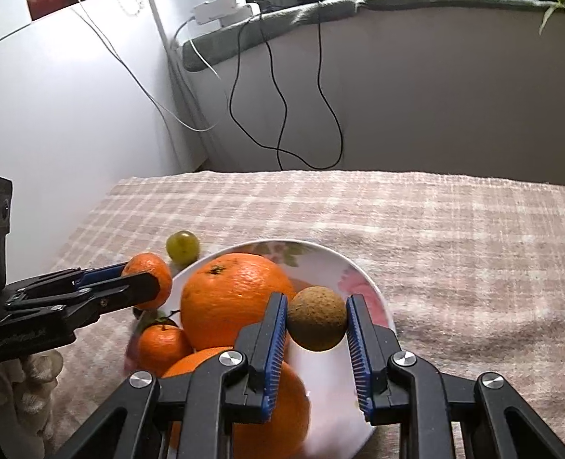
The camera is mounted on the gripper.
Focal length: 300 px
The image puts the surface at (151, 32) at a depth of 21.5 inches.
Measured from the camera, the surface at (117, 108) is 20.6 inches away.
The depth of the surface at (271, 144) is 26.0 inches.
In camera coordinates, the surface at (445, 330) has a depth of 6.3 inches.
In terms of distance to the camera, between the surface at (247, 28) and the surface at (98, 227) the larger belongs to the surface at (247, 28).
